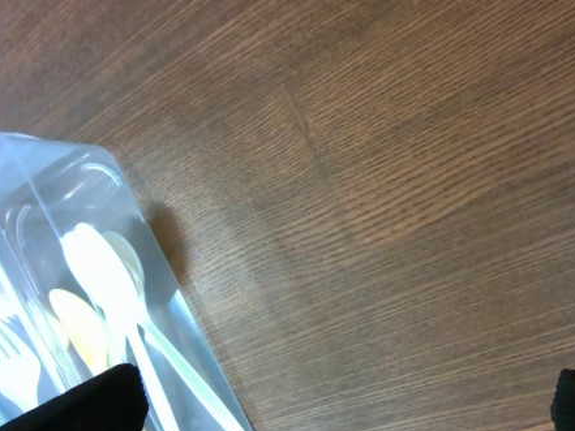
Aligning the TCP with the white fork @ 11,363 requires a shift to the left.
Along the gripper's pointing direction, the white fork @ 11,363 lies ahead of the fingertips by 16.9 centimeters.
